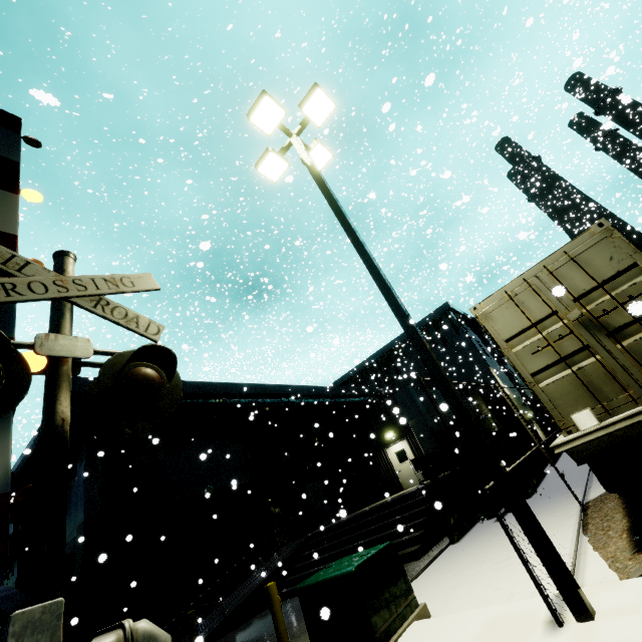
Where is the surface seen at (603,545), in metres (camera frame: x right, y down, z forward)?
(4.52, 3.58, 5.13)

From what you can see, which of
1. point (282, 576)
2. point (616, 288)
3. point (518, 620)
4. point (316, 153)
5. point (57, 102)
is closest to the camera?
point (57, 102)

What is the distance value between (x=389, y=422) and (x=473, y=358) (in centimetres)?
1670

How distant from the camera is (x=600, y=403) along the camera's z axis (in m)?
4.95

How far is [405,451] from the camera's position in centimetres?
1903

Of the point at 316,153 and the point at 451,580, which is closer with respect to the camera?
the point at 451,580

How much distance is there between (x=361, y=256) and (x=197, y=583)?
15.6 metres

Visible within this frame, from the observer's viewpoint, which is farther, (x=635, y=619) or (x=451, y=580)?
(x=451, y=580)

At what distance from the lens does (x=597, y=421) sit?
472cm

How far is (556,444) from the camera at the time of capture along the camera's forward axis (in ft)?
16.0

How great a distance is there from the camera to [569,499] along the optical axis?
28.9 feet

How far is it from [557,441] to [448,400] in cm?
207

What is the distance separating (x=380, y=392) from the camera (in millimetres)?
33250

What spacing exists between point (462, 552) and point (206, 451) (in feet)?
44.0

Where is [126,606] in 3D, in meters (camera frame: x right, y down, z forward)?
(-7.06, 10.38, 11.68)

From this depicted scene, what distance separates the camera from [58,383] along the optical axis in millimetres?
2725

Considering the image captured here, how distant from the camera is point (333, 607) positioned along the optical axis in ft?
16.5

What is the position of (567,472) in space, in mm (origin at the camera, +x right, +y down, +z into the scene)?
(9692, 5981, 12633)

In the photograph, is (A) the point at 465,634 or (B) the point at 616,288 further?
(B) the point at 616,288

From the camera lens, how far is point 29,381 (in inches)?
96.6

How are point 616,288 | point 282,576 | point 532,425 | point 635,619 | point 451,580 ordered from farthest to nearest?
point 532,425 → point 282,576 → point 451,580 → point 616,288 → point 635,619

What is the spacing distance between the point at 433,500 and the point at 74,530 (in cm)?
1497

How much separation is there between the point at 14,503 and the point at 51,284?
1916 millimetres
